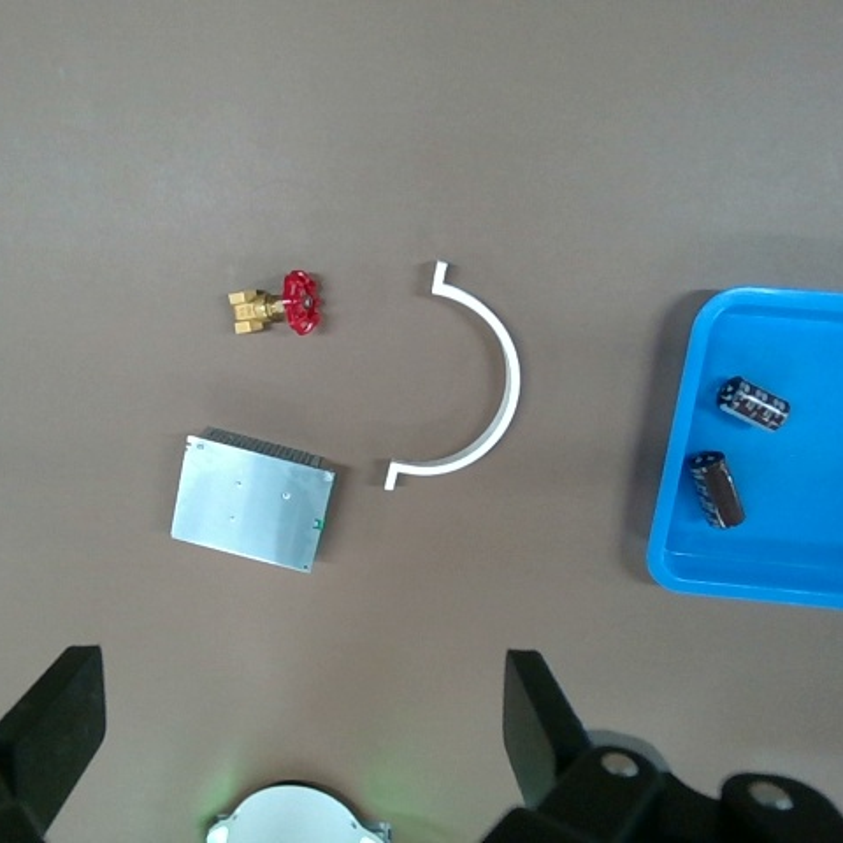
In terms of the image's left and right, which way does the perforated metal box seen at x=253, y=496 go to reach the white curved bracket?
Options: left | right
right
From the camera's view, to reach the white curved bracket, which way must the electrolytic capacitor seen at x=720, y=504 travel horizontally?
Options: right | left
left
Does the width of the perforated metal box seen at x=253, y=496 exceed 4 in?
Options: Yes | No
Yes
